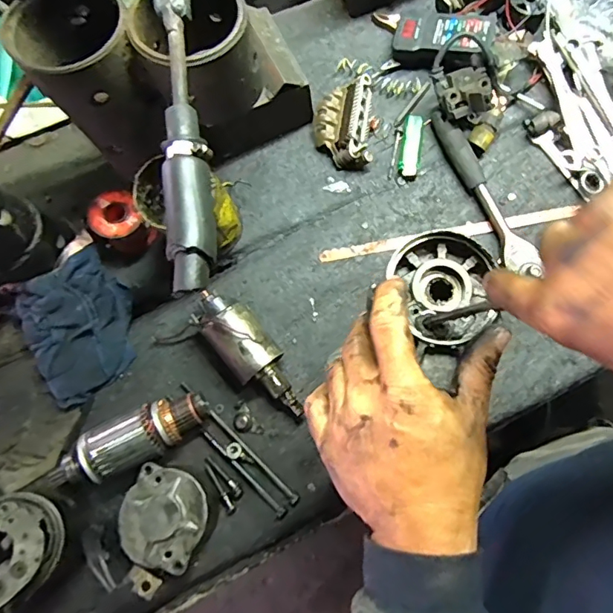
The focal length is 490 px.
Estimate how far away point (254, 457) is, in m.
0.48
